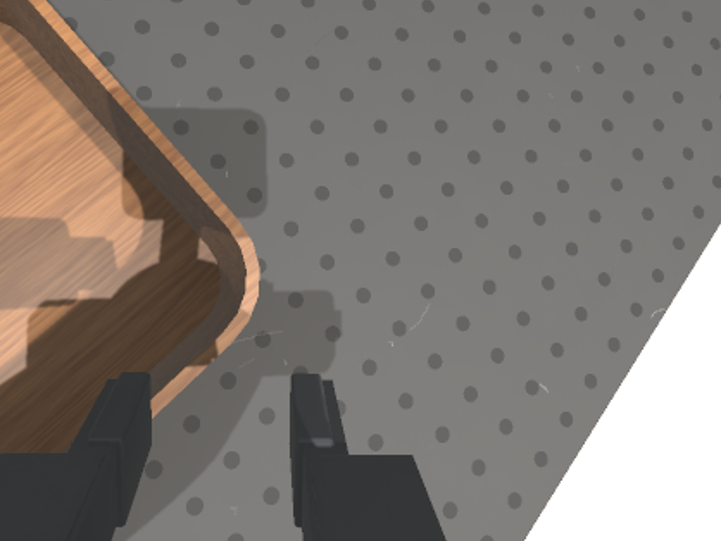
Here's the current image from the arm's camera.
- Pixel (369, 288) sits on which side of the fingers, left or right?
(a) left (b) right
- b
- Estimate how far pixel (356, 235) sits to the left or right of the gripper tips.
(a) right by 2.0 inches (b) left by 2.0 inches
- a
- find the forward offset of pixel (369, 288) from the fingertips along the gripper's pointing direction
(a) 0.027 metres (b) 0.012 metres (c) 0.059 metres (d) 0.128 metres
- d
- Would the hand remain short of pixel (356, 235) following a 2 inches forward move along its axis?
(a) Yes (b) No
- a
